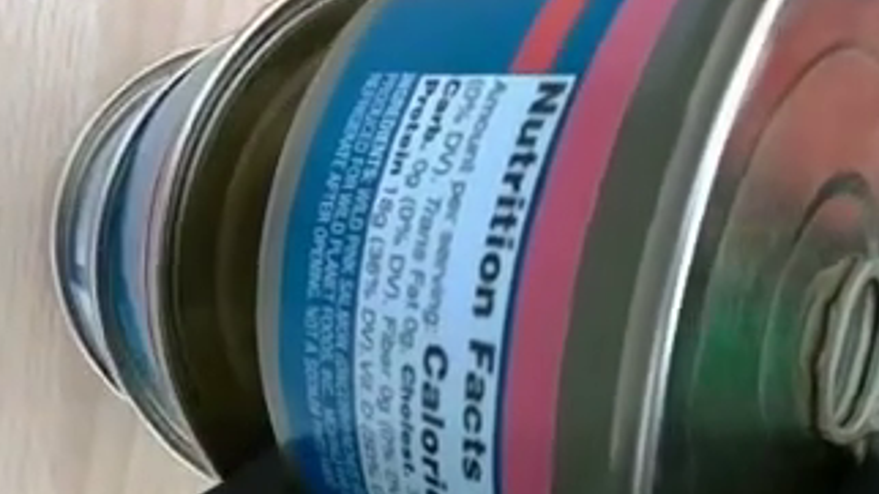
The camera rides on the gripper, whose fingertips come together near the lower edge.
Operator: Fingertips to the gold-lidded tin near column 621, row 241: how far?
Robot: Roughly 50 millimetres
